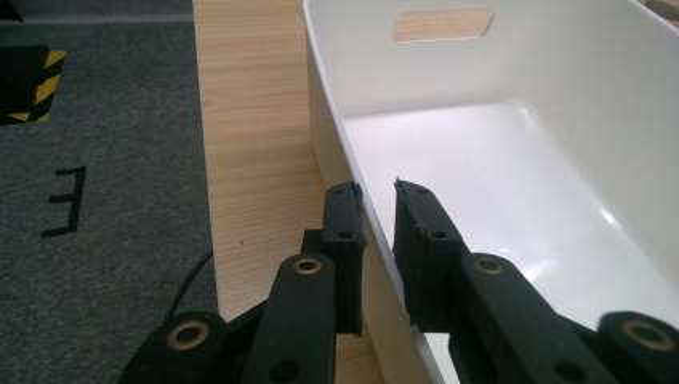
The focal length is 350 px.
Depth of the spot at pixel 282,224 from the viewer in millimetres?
203 millimetres

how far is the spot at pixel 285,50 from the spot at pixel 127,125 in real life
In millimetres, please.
912 millimetres

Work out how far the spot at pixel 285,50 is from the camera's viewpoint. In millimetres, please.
295 millimetres

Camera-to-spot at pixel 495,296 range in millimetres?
61 millimetres

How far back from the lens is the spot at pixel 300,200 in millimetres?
213 millimetres

